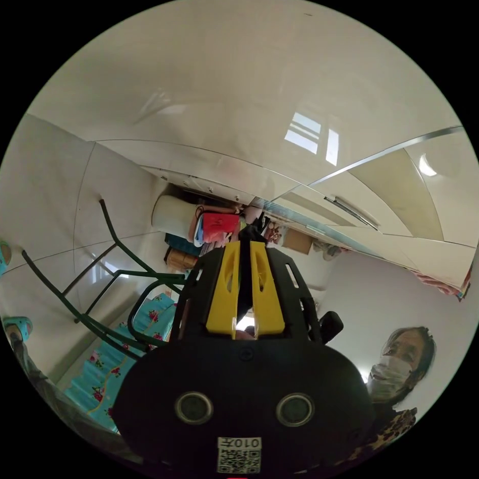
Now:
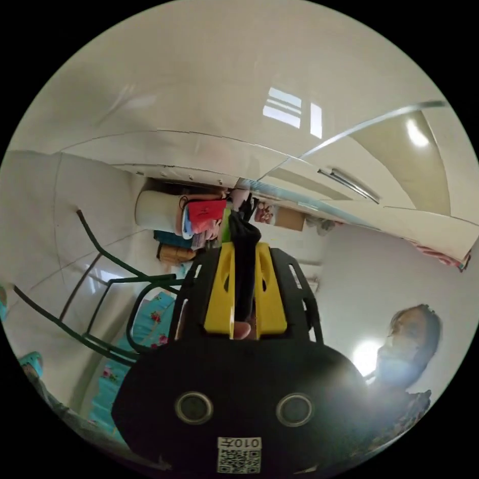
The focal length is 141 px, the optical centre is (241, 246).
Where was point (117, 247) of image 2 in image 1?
[129, 243]
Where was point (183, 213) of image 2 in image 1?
[197, 221]
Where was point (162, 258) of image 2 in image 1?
[169, 262]
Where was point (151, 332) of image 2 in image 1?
[146, 329]
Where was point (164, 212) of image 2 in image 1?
[180, 218]
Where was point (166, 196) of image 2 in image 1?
[183, 204]
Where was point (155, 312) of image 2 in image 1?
[154, 311]
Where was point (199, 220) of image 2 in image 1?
[211, 230]
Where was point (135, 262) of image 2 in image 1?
[145, 260]
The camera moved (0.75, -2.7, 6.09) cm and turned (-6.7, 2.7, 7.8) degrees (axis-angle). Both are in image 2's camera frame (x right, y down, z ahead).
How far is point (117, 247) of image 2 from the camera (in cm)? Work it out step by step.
In image 1: (129, 243)
Lens distortion: too large to triangulate
Depth ≈ 107.8 cm
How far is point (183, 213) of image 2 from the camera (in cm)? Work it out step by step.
In image 1: (197, 221)
Lens distortion: small
Without the rotation = (197, 221) rotated by (6.7, -2.7, -7.8) degrees = (184, 210)
Shift in y = 210 - 213 = -3 px, too small to triangulate
Depth ≈ 127.6 cm
